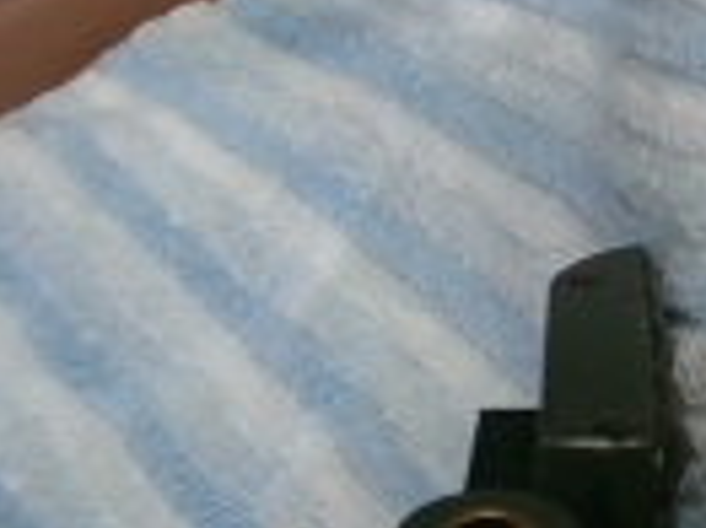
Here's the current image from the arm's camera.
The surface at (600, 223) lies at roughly 0.121 m from the camera.
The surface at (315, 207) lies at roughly 0.150 m from the camera.
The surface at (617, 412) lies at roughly 0.079 m from the camera.
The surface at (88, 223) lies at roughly 0.160 m from the camera.
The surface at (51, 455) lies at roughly 0.136 m from the camera.
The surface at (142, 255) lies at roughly 0.153 m from the camera.
